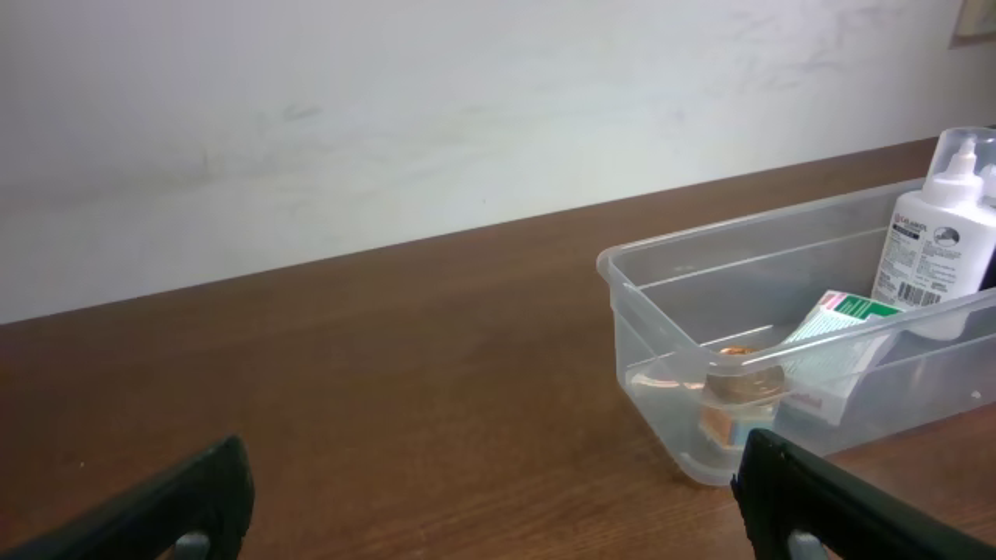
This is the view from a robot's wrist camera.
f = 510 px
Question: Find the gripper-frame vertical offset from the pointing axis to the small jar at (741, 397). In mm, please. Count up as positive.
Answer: -83

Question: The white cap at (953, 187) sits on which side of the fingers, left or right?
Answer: right

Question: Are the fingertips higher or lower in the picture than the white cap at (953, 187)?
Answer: lower

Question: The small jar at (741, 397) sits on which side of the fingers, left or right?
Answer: right

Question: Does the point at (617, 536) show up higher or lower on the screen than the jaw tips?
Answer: lower

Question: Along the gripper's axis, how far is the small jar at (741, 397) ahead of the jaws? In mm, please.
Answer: 120

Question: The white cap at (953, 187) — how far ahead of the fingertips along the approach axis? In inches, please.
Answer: 9.7

